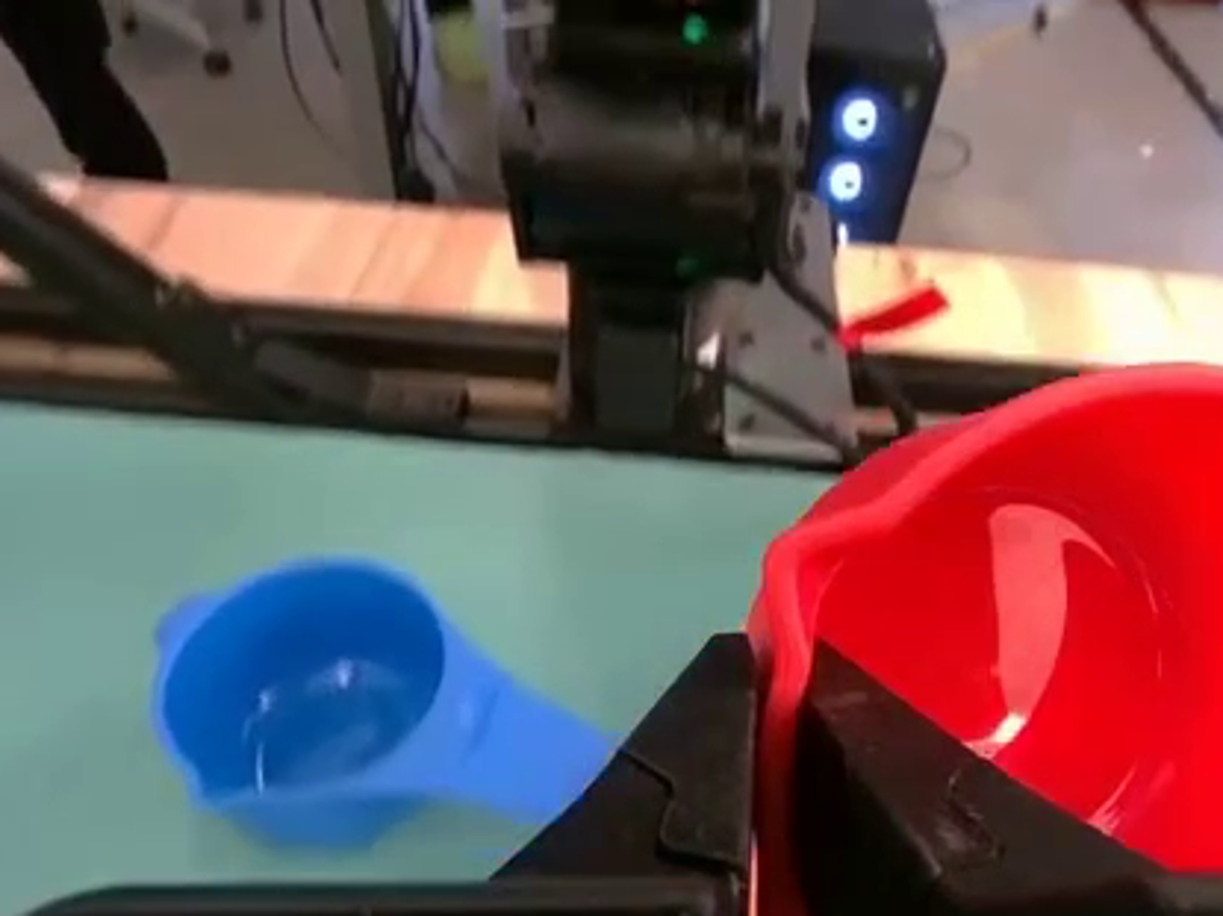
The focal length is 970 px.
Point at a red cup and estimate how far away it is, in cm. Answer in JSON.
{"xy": [1156, 572], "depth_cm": 13.0}
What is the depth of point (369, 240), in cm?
47.0
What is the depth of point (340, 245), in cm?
46.5
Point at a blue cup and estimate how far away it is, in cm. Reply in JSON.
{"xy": [337, 711], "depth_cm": 28.7}
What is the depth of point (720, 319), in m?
0.373
